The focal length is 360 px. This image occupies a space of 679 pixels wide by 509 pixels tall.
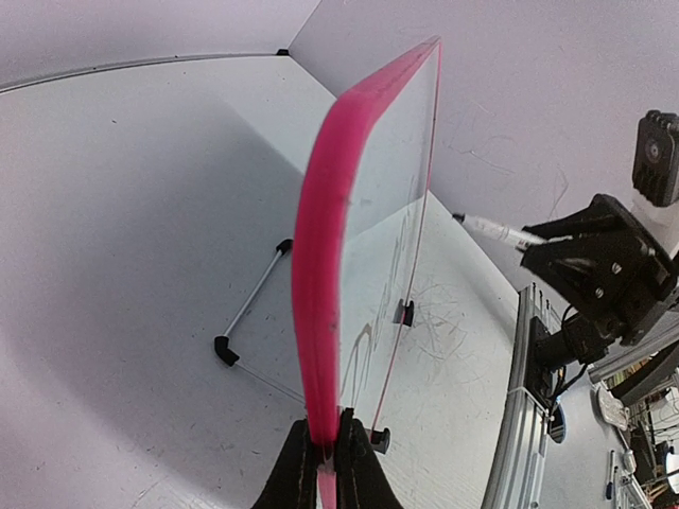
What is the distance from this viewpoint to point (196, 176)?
1.218ft

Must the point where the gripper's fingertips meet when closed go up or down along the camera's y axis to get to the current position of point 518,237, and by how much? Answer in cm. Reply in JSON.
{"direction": "up", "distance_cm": 5.8}

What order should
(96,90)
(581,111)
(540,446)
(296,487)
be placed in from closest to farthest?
(296,487)
(96,90)
(540,446)
(581,111)

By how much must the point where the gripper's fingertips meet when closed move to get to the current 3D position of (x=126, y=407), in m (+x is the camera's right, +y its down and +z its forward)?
(-0.144, 0.061, 0.117)

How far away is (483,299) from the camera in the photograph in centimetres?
58.7

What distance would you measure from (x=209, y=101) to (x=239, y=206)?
19.3cm

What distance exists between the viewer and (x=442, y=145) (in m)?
0.685

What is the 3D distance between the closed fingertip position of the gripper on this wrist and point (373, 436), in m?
0.225

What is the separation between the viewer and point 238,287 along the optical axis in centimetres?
32.6

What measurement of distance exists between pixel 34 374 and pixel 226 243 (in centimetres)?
21.6

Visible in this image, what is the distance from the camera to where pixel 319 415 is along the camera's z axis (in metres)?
0.072

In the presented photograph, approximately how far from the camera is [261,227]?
15.17 inches

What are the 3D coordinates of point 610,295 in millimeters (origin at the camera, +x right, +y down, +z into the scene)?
(184, 31, 187)

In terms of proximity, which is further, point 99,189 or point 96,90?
point 96,90

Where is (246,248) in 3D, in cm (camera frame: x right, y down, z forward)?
(-8.4, 0.1, 35.7)

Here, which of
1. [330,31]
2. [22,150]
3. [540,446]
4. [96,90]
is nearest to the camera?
[22,150]

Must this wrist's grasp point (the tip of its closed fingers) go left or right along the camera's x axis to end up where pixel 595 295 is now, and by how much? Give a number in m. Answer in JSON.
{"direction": "right", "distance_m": 0.176}

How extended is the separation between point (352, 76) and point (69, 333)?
702 mm

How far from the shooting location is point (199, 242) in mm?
328

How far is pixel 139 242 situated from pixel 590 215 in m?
0.356

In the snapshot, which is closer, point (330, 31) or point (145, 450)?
point (145, 450)

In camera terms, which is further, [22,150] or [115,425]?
[22,150]

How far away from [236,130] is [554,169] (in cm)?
57.1

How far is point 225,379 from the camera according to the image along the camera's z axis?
0.882 feet

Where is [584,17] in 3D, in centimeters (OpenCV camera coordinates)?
(44.8, -40.7, 43.7)

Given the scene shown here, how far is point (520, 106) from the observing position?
577mm

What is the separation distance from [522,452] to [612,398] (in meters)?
0.539
